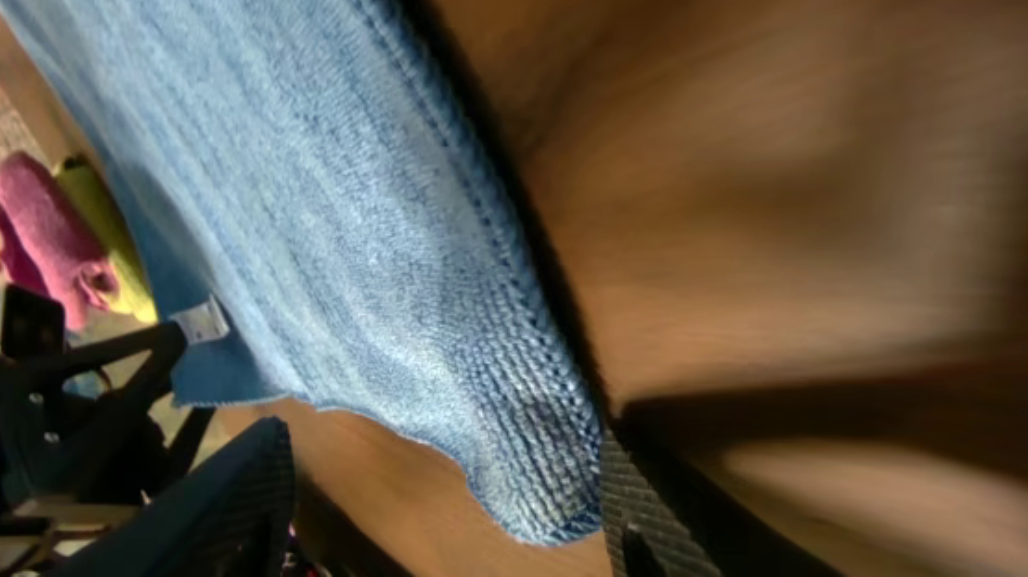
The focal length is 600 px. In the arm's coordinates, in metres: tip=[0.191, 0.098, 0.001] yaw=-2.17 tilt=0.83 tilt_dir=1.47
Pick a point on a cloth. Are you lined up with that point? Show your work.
Cloth: pixel (210, 23)
Going straight down, the gripper lands at: (509, 398)
Gap right in the picture ≈ -0.087 m
Gap up in the picture ≈ 0.036 m
Picture right, in the arm's axes = (cos(yaw), sin(yaw)) = (cos(-2.17), sin(-2.17)) = (-0.564, -0.826)
Picture up, in the arm's axes = (-sin(yaw), cos(yaw)) = (0.826, -0.564)
Move = gap right × picture right + gap up × picture up = -0.087 × (-0.564, -0.826) + 0.036 × (0.826, -0.564) = (0.079, 0.052) m
New position = tip + move = (0.191, 0.098) + (0.079, 0.052) = (0.270, 0.150) m
Distance to move = √(0.079² + 0.052²) = 0.095 m
Lined up (within 0.02 m)? 0.095 ≥ 0.02, so no
